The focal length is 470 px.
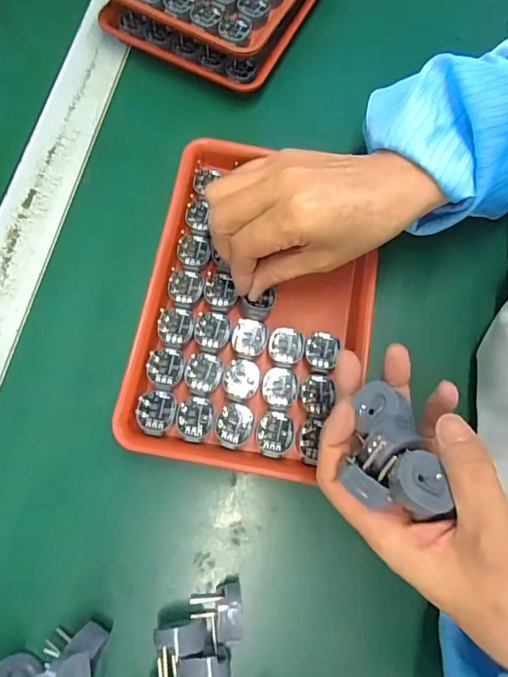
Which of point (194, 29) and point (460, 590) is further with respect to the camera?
point (194, 29)

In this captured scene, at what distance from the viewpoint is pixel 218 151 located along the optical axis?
36.2 cm

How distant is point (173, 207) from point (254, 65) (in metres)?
0.158

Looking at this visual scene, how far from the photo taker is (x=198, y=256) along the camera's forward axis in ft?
1.137

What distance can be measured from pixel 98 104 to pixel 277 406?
290 mm

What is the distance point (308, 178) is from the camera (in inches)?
10.50

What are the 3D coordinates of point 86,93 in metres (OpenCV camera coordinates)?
(-0.145, -0.213, 0.387)

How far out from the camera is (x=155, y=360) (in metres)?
0.324

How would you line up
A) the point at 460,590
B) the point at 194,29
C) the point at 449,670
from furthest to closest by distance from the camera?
the point at 194,29
the point at 449,670
the point at 460,590

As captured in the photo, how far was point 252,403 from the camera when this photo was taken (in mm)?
322

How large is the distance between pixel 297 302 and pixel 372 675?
0.236 m

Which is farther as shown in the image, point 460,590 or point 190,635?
point 190,635

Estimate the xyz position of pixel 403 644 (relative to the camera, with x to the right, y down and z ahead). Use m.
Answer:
(0.091, 0.184, 0.306)

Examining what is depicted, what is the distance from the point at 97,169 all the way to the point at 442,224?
0.267 metres

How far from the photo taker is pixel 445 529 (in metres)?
0.230

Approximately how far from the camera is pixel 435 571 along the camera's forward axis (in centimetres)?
22.7

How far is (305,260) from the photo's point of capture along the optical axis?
0.981 feet

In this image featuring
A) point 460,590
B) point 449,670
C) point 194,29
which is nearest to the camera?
point 460,590

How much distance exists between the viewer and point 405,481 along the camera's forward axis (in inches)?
8.86

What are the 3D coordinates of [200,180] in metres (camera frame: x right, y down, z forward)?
(-0.043, -0.126, 0.360)

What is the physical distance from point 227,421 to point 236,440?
0.014 meters

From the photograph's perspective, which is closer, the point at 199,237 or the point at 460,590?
the point at 460,590

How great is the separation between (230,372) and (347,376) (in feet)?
0.282
